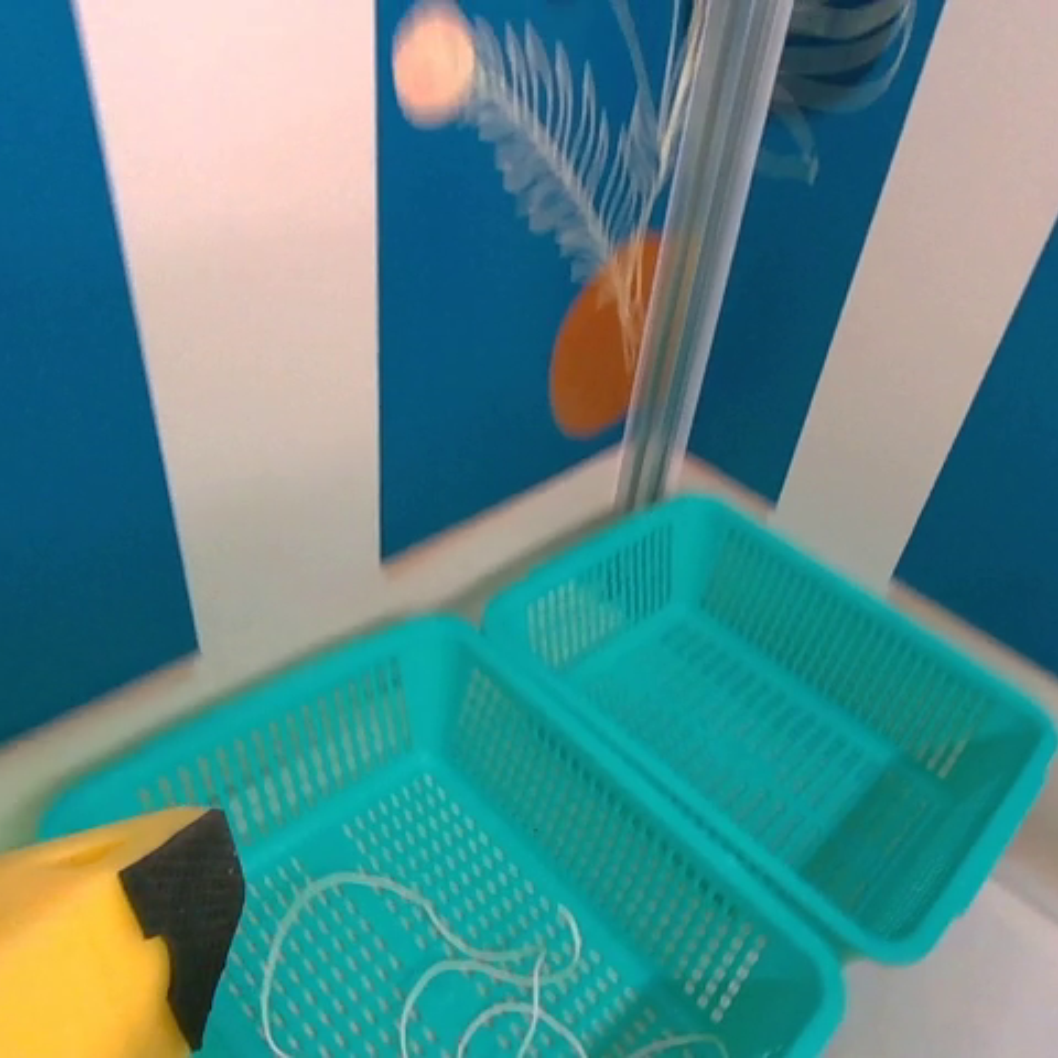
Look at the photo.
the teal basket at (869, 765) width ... 35 cm
